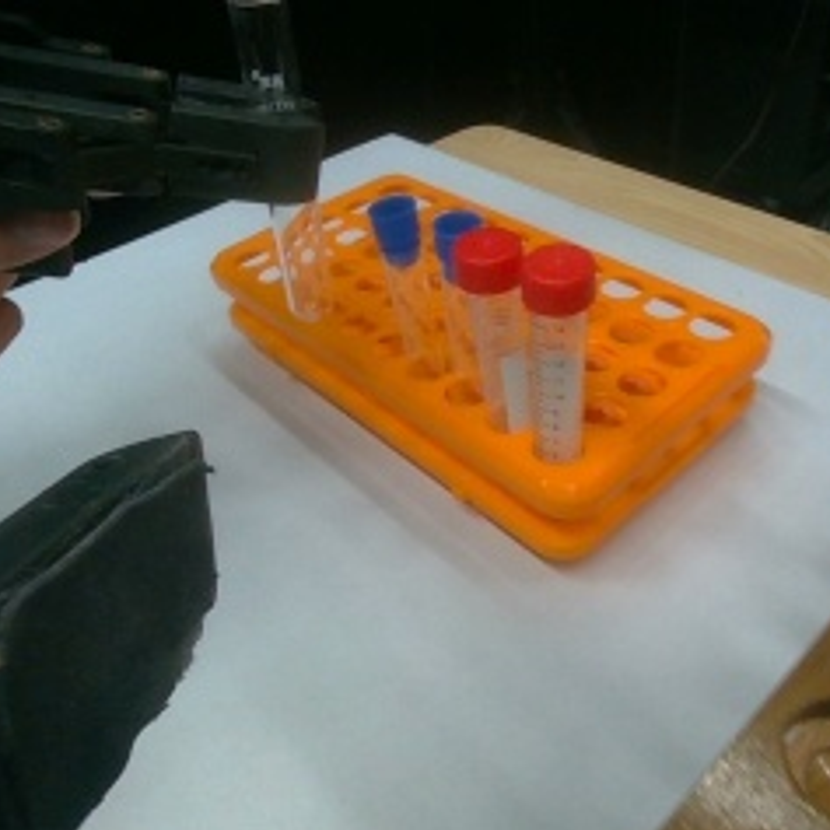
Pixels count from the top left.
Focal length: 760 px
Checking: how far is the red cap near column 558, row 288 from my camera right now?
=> around 201 mm
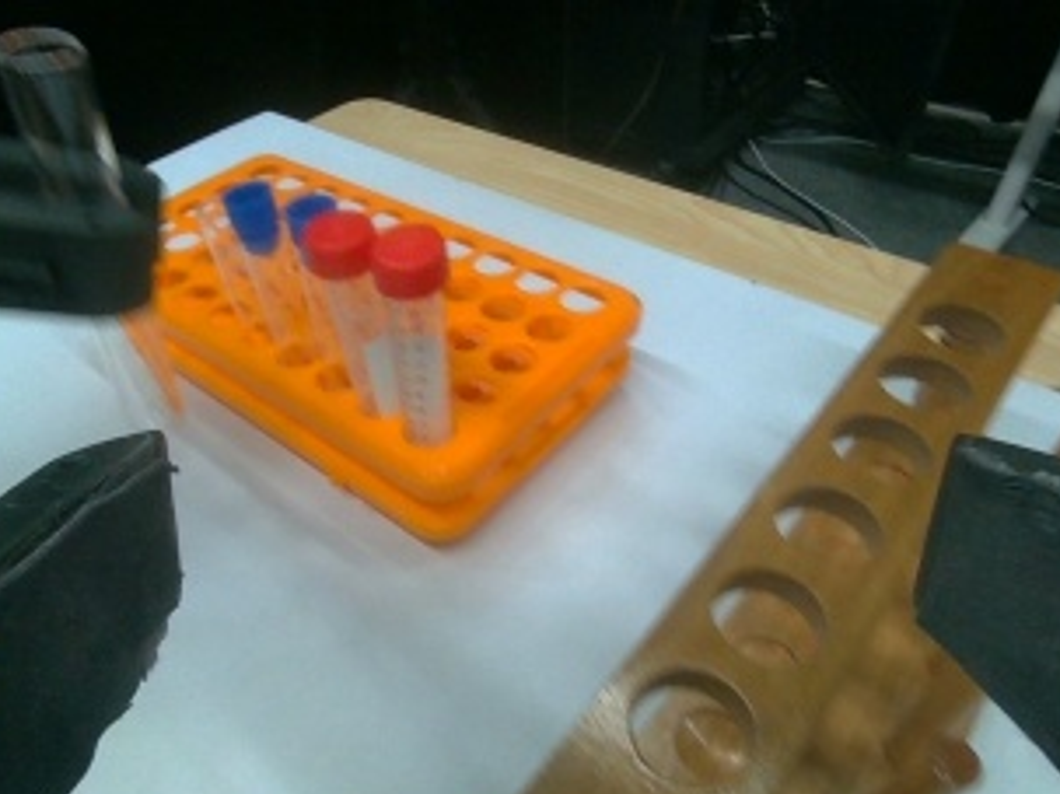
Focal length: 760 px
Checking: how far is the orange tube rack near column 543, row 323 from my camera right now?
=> around 295 mm
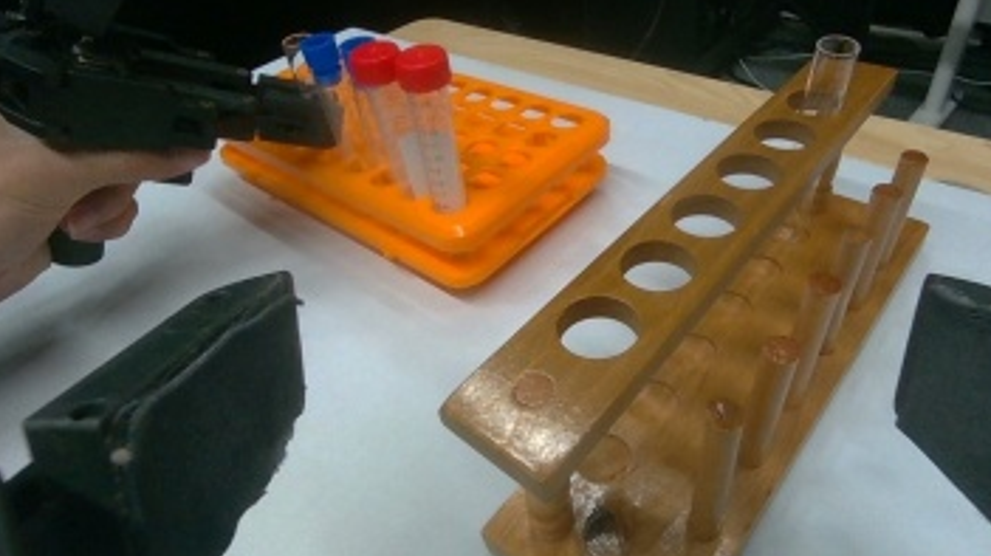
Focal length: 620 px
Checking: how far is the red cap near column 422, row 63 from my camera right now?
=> around 230 mm
